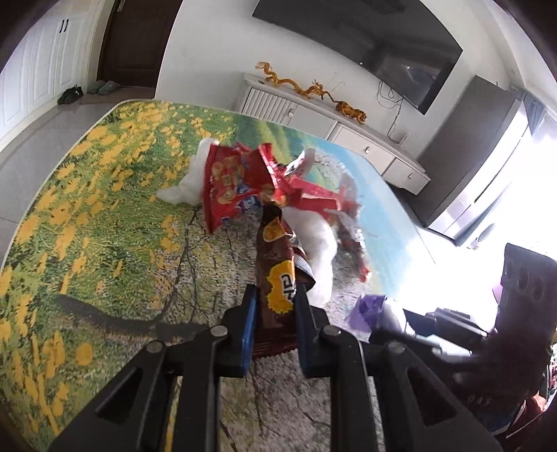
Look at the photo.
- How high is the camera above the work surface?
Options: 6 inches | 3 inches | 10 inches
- 6 inches
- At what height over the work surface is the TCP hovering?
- 1 inch
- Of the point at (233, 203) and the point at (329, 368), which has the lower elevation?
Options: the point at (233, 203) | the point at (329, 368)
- the point at (233, 203)
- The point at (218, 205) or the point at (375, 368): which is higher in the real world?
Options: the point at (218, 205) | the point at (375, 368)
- the point at (375, 368)
